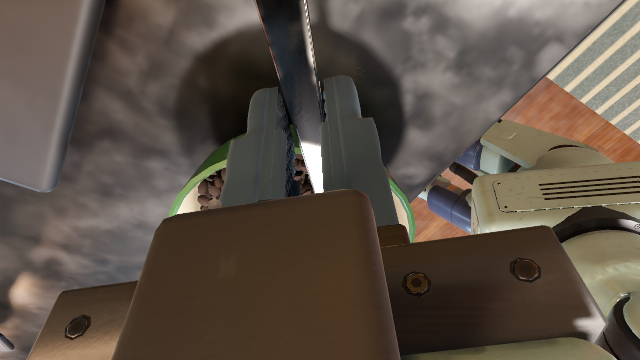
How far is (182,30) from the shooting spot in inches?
8.48

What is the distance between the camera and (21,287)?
36.7 cm

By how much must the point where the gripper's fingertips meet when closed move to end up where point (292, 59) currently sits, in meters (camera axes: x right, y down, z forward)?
(-0.005, -0.015, -0.021)

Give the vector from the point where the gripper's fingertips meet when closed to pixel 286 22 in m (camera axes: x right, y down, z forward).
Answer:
(-0.006, -0.024, -0.029)

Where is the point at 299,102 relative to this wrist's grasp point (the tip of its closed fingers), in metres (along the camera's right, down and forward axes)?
(-0.003, -0.002, -0.010)

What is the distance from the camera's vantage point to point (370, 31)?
0.719 ft

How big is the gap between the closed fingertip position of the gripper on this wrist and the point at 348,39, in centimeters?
8.6

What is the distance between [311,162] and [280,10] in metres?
0.061

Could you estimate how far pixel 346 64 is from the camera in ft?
0.760

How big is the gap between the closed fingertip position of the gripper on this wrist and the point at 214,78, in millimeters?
102

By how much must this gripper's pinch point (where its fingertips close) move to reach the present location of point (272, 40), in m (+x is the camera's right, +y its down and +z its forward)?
(-0.011, -0.019, -0.026)

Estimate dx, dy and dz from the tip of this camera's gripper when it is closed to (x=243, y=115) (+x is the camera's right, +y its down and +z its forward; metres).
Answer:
(-0.043, -0.015, 0.096)

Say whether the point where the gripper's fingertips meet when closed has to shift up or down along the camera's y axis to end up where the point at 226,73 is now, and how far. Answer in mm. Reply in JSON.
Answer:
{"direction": "up", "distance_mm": 35}

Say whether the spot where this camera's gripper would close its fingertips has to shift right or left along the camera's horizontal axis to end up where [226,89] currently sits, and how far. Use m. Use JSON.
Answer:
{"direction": "left", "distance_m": 0.051}

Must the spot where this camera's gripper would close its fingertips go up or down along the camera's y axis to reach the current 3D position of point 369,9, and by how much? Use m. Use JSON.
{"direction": "up", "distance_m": 0.063}

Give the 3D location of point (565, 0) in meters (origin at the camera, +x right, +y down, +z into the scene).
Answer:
(0.128, -0.093, 0.212)

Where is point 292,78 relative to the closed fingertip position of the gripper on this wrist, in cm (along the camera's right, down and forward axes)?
(-0.5, -0.9, -1.6)

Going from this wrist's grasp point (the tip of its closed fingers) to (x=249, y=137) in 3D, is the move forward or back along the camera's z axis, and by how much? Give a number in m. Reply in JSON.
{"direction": "back", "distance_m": 0.031}
